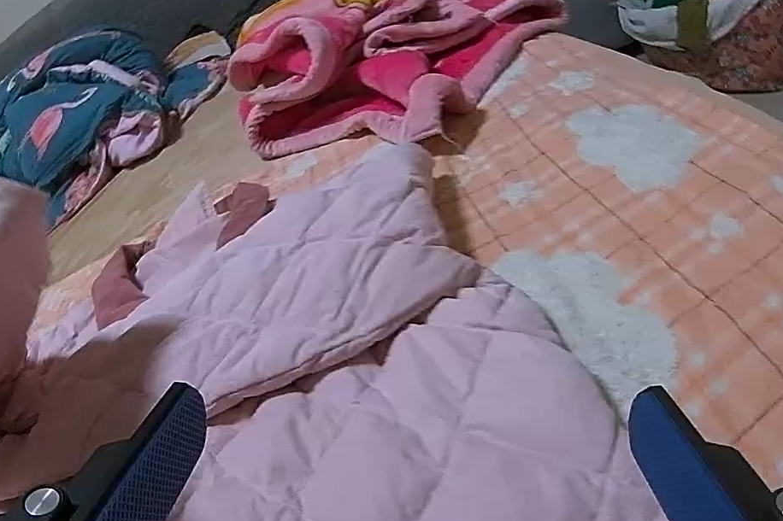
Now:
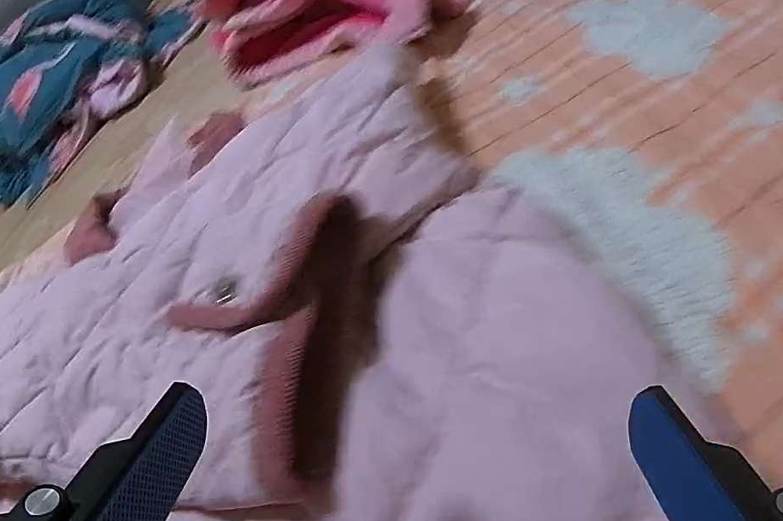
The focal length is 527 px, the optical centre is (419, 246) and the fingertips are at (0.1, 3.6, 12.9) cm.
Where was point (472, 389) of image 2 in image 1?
[469, 442]
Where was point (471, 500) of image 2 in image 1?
out of view
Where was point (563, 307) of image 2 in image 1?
[542, 384]
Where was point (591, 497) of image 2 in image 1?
out of view
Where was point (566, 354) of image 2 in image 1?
[542, 419]
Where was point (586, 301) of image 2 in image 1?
[561, 381]
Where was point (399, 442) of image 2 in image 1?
[411, 480]
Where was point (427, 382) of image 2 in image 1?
[434, 436]
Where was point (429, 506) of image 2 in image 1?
out of view
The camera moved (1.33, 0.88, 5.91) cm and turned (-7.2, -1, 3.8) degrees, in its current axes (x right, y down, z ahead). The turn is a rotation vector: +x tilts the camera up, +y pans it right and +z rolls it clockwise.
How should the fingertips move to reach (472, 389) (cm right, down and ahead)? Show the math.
Match in image 1: (469, 442)
Lens distortion: too large to triangulate
Depth by eye ≈ 18.2 cm
Right of the camera ≈ 1.9 cm
Down from the camera ≈ 5.1 cm
Offset = (right, down, depth) − fingertips = (1.9, 5.1, 18.2) − (0.1, 3.6, 12.9) = (1.8, 1.5, 5.3) cm
Would the fingertips close on that exact spot? no
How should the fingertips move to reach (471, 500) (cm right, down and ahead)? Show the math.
Match in image 1: out of view, so can't triangulate
Depth by eye ≈ 15.4 cm
Right of the camera ≈ 1.7 cm
Down from the camera ≈ 8.1 cm
Offset = (right, down, depth) − fingertips = (1.7, 8.1, 15.4) − (0.1, 3.6, 12.9) = (1.6, 4.5, 2.5) cm
Would the fingertips close on that exact spot? no
